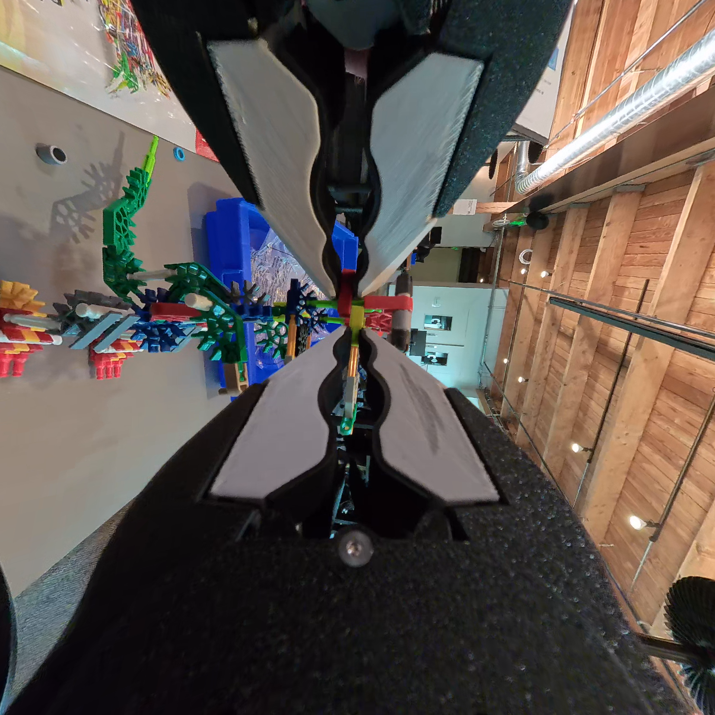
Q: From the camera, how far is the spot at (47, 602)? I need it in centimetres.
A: 21.0cm
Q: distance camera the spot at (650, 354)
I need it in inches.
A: 118.2in
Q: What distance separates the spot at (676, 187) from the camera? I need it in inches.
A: 122.2in
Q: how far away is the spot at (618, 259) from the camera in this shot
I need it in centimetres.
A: 383.4cm
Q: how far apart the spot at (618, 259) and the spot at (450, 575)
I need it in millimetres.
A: 5199mm
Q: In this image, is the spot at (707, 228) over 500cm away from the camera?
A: Nope
